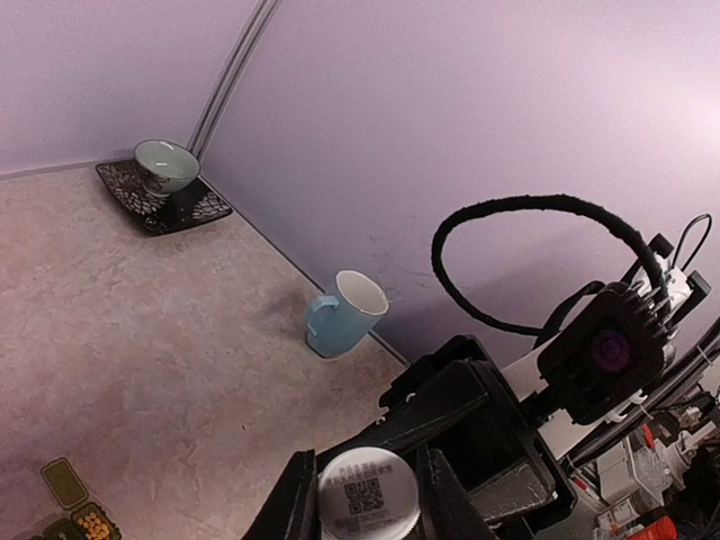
At a constant speed, which of the white cap at (366, 486) or the pale blue ceramic mug would the camera reach sooner if heading straight for it?

The white cap

Someone ordered these by distance from the lens, farthest first: the white cap at (366, 486), then the pale blue ceramic mug. Is that wrong or correct?

Wrong

